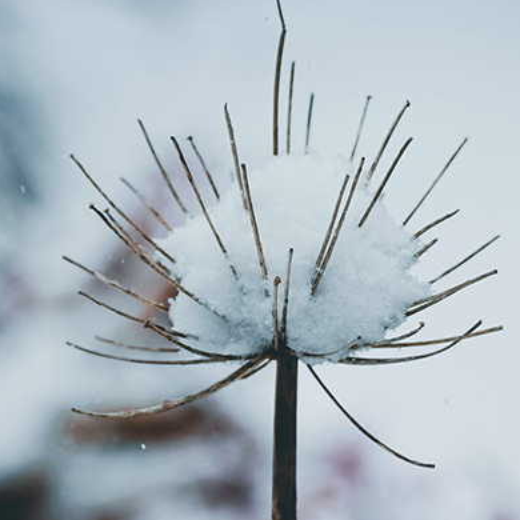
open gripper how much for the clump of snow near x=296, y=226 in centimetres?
around 3.0 centimetres

